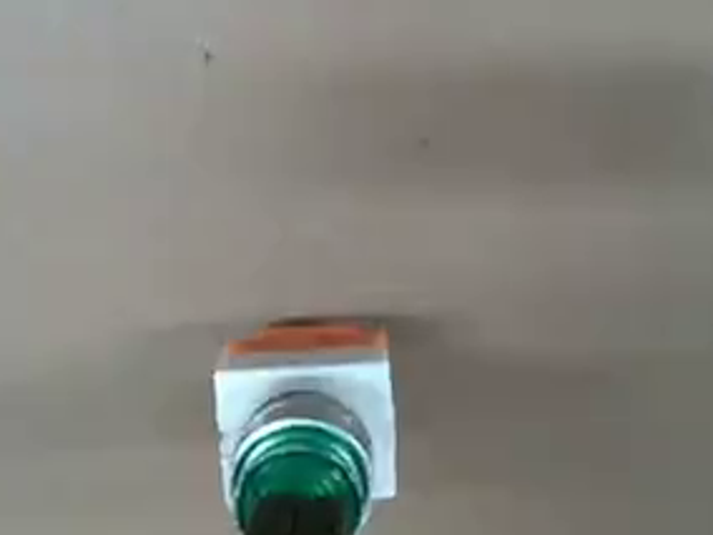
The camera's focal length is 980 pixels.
Q1. How far away does the spot at (664, 179) sit from the point where this was shot?
A) 11.2 centimetres
B) 24.1 centimetres
A1. B)

Q2. what is distance of the spot at (179, 347) to the camera
A) 89.2 centimetres
B) 24.8 centimetres
C) 38.0 centimetres
D) 58.2 centimetres
A2. B)

Q3. Tell me the distance between the spot at (212, 518) and the spot at (179, 347).
A) 4.7 centimetres
B) 7.4 centimetres
A3. A)

